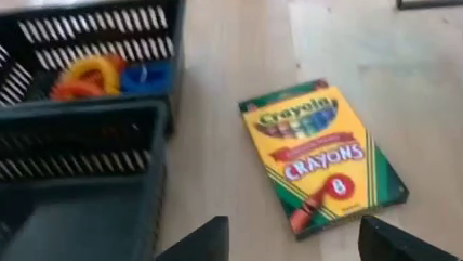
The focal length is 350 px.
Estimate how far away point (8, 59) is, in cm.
27.8
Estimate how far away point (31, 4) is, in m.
0.384
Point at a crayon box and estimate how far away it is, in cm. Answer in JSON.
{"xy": [335, 180], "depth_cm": 20.8}
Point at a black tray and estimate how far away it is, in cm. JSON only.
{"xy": [37, 182], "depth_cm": 23.7}
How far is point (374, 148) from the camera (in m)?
0.219
